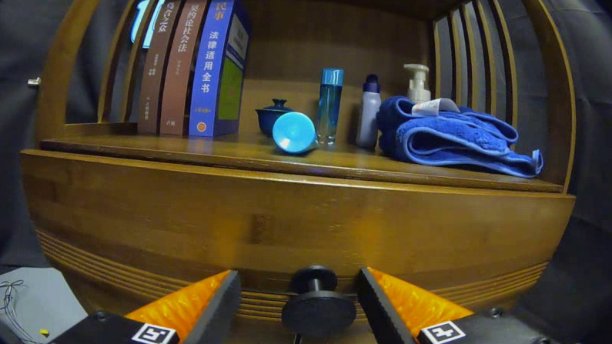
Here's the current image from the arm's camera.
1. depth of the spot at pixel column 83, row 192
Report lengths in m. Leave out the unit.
0.131
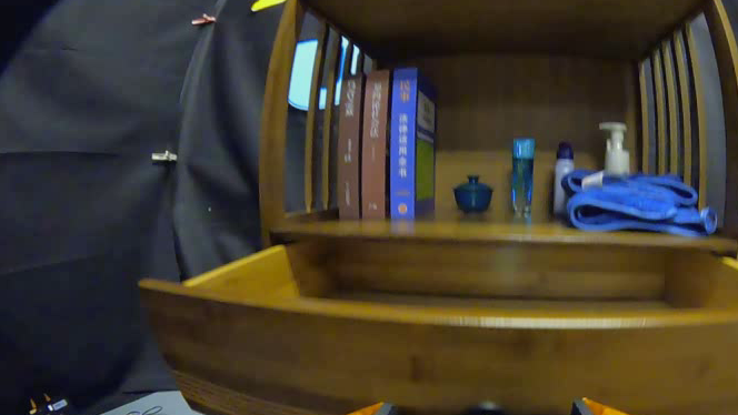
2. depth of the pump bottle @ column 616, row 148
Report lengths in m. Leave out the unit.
0.488
